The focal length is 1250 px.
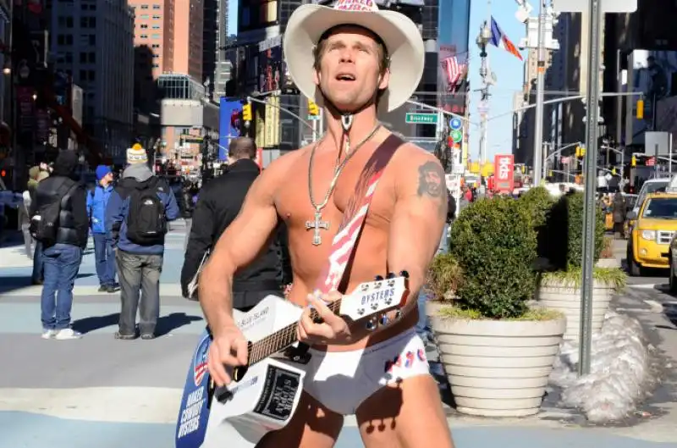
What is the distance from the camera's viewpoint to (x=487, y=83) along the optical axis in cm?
7538

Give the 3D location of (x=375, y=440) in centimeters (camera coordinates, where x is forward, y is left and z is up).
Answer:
(391, -12, -68)

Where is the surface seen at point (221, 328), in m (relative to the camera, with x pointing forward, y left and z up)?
(3.74, 0.35, -0.31)

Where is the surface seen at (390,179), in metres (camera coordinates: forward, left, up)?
(3.93, -0.16, 0.14)

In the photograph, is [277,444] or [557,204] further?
[557,204]

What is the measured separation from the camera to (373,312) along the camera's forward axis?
9.98 ft

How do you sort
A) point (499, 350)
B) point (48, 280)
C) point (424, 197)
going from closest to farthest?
point (424, 197), point (499, 350), point (48, 280)

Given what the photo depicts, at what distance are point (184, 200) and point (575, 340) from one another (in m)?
35.0

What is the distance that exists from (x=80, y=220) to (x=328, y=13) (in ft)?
29.1

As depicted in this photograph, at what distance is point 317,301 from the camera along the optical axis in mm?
3152

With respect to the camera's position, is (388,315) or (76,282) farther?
(76,282)

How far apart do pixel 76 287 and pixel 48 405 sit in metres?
9.52

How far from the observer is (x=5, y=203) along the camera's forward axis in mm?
35688

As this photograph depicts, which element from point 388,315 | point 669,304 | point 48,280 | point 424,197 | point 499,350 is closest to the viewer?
point 388,315

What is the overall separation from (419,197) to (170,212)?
8995mm

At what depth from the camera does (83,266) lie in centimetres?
2275

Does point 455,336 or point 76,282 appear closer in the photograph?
point 455,336

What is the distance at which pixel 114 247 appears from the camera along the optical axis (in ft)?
42.2

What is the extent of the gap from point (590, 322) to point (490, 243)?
138 centimetres

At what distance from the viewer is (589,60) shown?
10.0 m

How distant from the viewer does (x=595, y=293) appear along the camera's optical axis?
12586 mm

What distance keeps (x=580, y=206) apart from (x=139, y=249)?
4.67 metres

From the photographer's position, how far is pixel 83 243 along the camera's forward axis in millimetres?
12609
